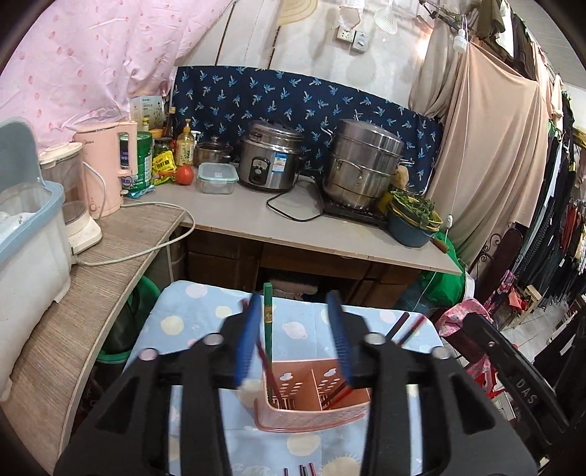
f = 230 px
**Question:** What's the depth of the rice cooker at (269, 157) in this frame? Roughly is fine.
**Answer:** 799 mm

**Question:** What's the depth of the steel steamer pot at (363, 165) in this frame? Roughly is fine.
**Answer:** 746 mm

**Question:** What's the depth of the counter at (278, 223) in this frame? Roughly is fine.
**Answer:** 703 mm

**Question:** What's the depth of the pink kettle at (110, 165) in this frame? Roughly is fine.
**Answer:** 420 mm

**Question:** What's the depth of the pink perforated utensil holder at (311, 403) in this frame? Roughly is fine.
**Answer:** 231 mm

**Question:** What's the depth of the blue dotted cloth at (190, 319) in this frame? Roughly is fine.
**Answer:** 385 mm

